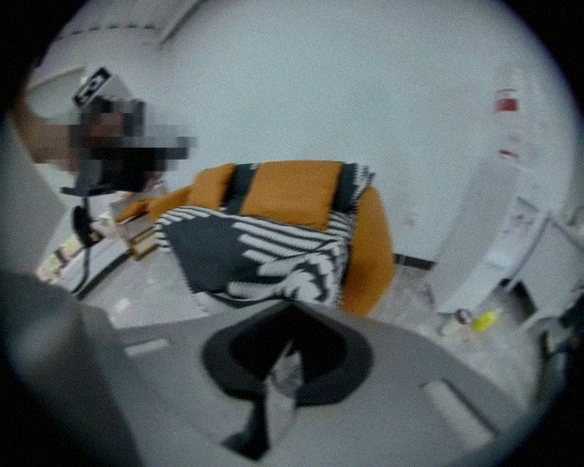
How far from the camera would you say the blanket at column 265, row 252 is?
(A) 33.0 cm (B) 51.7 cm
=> (B) 51.7 cm
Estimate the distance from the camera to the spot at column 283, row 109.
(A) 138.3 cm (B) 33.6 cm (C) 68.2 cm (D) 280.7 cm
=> (C) 68.2 cm
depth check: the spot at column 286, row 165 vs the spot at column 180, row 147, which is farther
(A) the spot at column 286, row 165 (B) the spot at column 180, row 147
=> (B) the spot at column 180, row 147
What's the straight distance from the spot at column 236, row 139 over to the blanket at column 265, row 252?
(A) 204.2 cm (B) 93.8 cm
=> (B) 93.8 cm
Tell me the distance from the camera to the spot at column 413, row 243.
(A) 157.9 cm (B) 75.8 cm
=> (B) 75.8 cm
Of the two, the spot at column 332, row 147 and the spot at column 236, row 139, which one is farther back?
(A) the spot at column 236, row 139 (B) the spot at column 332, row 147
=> (A) the spot at column 236, row 139
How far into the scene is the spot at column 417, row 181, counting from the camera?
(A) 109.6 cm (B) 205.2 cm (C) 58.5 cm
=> (C) 58.5 cm
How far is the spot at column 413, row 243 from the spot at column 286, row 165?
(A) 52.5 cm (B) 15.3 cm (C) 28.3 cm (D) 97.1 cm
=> (D) 97.1 cm
